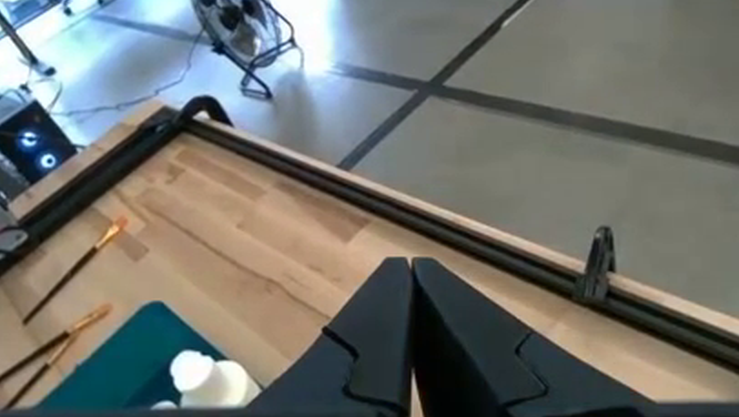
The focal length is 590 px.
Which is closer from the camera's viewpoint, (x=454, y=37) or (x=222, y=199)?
(x=222, y=199)

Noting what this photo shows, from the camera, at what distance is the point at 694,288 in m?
1.418

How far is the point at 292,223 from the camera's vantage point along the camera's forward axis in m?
0.715

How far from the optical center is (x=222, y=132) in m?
0.907

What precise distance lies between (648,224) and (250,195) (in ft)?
3.978

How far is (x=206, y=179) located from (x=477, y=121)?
1.456m

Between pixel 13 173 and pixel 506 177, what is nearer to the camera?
pixel 506 177

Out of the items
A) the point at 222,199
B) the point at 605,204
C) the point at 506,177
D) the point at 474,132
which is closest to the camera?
the point at 222,199

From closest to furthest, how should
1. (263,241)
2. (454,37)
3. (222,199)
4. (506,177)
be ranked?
(263,241)
(222,199)
(506,177)
(454,37)

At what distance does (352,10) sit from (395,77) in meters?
0.845

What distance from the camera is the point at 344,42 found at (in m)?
2.917

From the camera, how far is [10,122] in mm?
2312

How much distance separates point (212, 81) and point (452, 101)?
1409 millimetres

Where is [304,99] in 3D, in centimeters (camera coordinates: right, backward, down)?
(-29.0, -264.3, -49.0)

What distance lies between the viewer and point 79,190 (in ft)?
3.007

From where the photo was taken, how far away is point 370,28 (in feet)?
9.649

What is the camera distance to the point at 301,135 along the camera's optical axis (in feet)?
8.003

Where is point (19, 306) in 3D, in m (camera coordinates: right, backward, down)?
(-0.459, -0.772, 0.129)

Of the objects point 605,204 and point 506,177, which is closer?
point 605,204

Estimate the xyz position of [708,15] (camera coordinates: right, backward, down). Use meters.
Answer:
(1.250, -2.151, -0.710)

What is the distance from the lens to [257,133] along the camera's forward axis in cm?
256.4

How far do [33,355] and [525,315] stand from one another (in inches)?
21.98

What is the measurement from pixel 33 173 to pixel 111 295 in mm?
2041
